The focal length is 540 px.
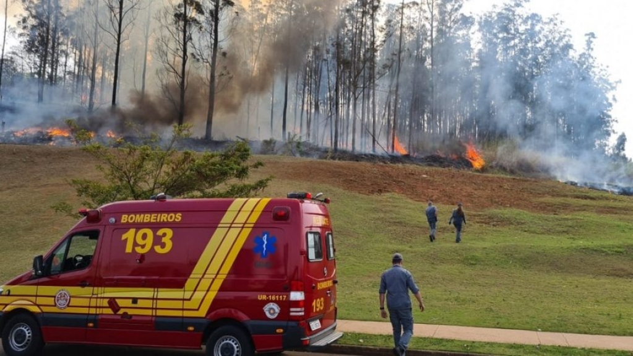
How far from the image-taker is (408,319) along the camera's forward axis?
8.12 meters

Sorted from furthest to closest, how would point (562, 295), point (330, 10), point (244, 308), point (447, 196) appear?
point (330, 10) > point (447, 196) > point (562, 295) > point (244, 308)

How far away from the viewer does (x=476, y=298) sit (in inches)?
520

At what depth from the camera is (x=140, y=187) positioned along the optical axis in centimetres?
1496

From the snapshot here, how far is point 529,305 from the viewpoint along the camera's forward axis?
40.4ft

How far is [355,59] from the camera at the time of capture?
188ft

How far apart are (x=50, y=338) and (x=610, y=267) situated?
1683cm

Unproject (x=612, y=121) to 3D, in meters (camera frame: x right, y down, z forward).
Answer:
(34.03, -6.48, 61.72)

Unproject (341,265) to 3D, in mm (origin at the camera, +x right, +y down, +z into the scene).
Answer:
(856, 2943, 18094)

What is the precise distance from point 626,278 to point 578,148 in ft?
142

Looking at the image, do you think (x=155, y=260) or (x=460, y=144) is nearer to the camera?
(x=155, y=260)

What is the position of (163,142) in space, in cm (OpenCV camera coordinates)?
(-1140, -268, 4003)

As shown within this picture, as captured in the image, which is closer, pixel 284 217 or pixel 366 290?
pixel 284 217

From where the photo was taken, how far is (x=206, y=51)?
59812 mm

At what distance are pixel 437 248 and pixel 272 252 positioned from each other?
44.6ft

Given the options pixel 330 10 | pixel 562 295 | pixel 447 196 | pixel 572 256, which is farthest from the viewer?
pixel 330 10

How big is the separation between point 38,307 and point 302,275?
14.6 ft

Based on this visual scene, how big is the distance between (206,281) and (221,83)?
161 feet

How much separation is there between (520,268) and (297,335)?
491 inches

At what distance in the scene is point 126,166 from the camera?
1484 centimetres

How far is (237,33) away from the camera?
198 ft

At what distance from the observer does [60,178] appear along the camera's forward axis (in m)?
29.6

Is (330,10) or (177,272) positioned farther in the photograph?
(330,10)
